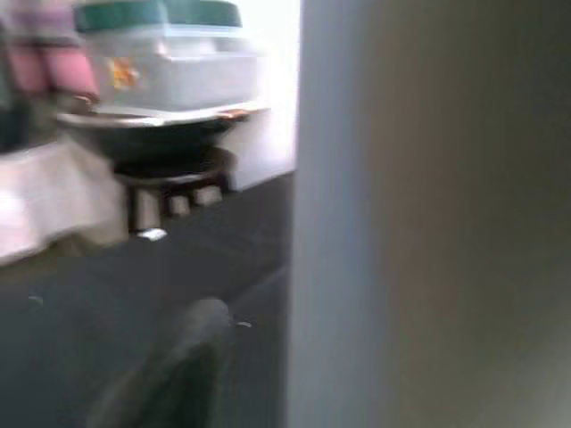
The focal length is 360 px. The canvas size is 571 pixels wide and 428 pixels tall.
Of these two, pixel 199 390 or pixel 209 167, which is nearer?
pixel 199 390

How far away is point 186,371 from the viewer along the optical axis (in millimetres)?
75

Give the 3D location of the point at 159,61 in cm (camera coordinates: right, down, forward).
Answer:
(-22.7, -26.8, 64.5)

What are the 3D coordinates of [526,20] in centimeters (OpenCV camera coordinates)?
(11.7, -9.2, 17.5)

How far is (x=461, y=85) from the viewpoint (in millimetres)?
203

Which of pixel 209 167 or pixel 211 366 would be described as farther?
pixel 209 167

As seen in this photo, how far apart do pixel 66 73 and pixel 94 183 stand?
267 millimetres

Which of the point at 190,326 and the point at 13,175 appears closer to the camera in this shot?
the point at 190,326

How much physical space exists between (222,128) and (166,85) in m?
0.132

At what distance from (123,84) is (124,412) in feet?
2.560

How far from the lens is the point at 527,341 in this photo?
0.204 meters

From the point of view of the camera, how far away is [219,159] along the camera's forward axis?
80.5 cm

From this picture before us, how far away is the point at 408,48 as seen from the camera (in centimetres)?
22.1

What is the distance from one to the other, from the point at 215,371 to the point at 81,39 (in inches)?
33.86

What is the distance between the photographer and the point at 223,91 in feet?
2.370

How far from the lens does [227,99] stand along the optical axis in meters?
0.737

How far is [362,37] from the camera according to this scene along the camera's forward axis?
0.796 ft
